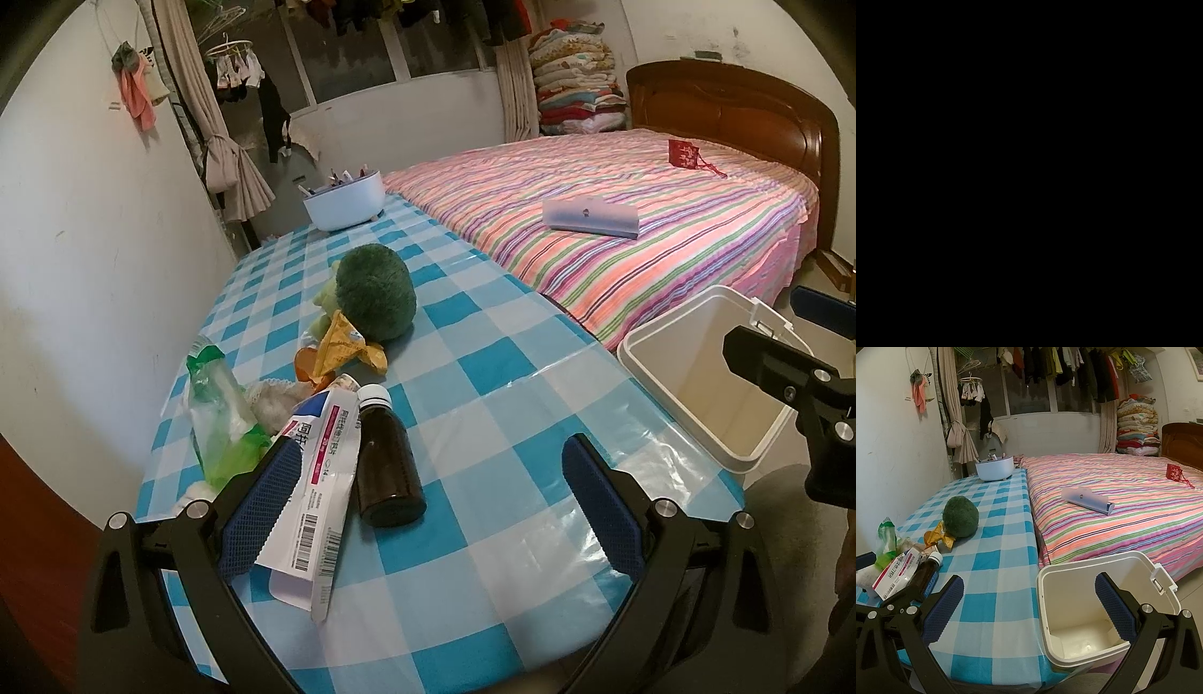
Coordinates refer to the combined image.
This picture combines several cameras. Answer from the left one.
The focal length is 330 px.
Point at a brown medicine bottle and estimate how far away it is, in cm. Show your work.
Pixel: (388, 459)
Edges: (357, 462), (411, 449)
Size in the image = √((411 − 357)² + (462 − 449)²) = 56 px
Actual size ≈ 3.7 cm
Depth = focal length × actual size / size in the image = 330 × 3.7 / 56 = 21.8 cm
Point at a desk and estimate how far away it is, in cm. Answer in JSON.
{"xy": [483, 384], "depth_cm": 27.9}
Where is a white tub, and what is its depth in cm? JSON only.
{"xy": [345, 206], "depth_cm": 72.8}
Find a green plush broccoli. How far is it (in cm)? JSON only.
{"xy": [374, 292], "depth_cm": 29.6}
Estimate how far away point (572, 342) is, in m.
0.288
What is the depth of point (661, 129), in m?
1.482
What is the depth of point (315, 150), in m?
1.736
